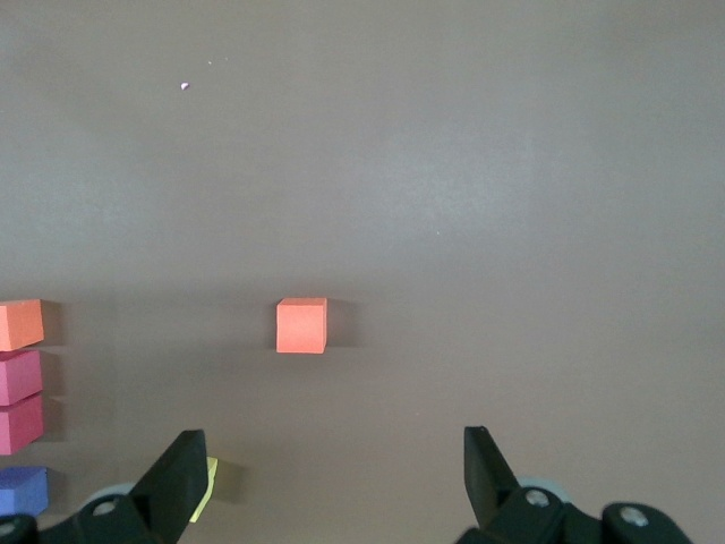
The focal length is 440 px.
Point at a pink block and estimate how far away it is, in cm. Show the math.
Pixel: (20, 380)
Edge pixels: (20, 351), (20, 399)
Size in pixels = 399 - 351 = 48 px
Physical size: about 6.4 cm
Depth = focal length * physical size / size in pixels = 440 * 6.4 / 48 = 58.7 cm
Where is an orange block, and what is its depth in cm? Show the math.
Pixel: (300, 316)
Edge pixels: (301, 298), (301, 353)
Size in pixels = 353 - 298 = 55 px
Physical size: about 7.0 cm
Depth = focal length * physical size / size in pixels = 440 * 7.0 / 55 = 56.0 cm
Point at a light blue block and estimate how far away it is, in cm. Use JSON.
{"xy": [24, 484], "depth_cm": 60.4}
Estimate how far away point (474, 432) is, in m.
0.14
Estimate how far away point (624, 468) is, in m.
0.63
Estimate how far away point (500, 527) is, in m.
0.09
